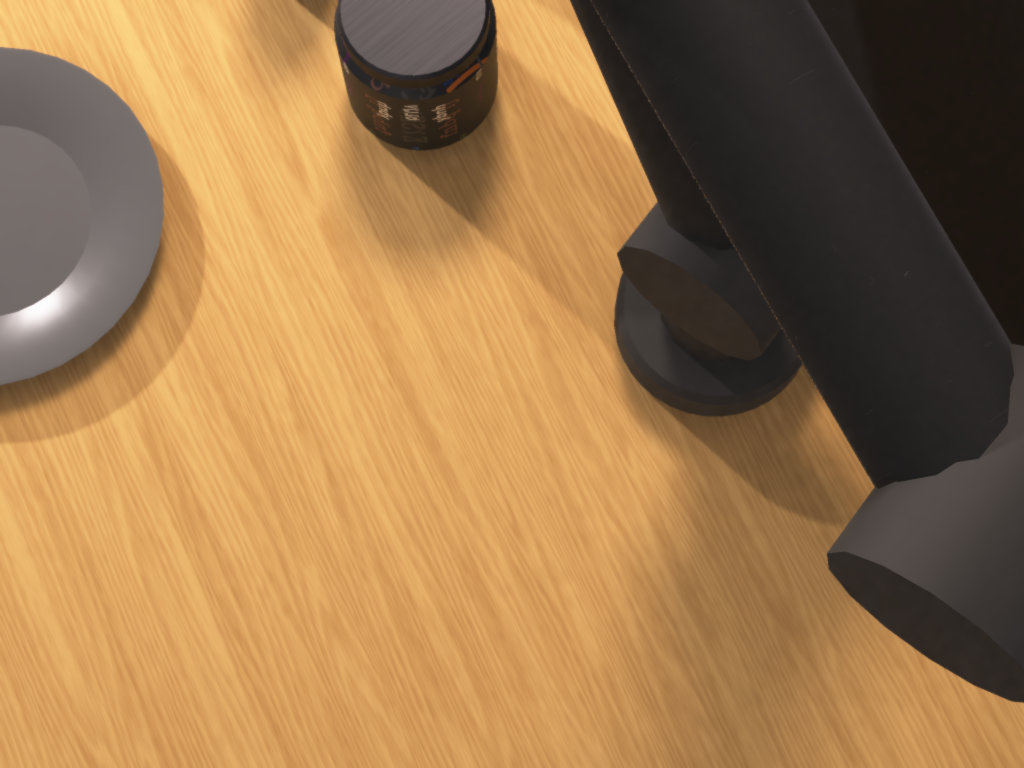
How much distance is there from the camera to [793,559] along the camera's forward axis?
3.379 ft

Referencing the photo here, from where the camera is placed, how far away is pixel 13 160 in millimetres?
1087

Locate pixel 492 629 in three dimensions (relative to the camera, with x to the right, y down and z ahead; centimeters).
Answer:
(-1.1, 13.4, 102.1)

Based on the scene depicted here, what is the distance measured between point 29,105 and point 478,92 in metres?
0.27

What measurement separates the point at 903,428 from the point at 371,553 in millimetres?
463

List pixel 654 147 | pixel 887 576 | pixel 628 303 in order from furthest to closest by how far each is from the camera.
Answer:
pixel 628 303, pixel 654 147, pixel 887 576

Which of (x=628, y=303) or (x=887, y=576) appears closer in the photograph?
(x=887, y=576)

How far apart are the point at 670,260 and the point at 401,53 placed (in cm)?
22.1

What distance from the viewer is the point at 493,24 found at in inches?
40.26

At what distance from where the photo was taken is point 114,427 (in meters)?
1.05

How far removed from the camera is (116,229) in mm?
1069

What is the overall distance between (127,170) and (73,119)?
0.05m

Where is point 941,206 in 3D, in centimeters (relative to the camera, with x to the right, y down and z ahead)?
(38.0, -15.7, 165.7)

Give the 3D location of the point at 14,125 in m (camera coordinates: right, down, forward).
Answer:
(-0.290, -0.151, 1.092)

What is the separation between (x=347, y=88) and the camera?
106.5 centimetres

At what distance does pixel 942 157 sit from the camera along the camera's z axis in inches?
63.18

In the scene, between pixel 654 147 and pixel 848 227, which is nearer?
pixel 848 227

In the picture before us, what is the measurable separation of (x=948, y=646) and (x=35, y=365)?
1.919 feet

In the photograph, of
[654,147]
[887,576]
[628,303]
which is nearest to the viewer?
[887,576]

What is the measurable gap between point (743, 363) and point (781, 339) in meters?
0.03

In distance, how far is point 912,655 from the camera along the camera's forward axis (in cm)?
101.6

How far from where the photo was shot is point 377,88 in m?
1.01
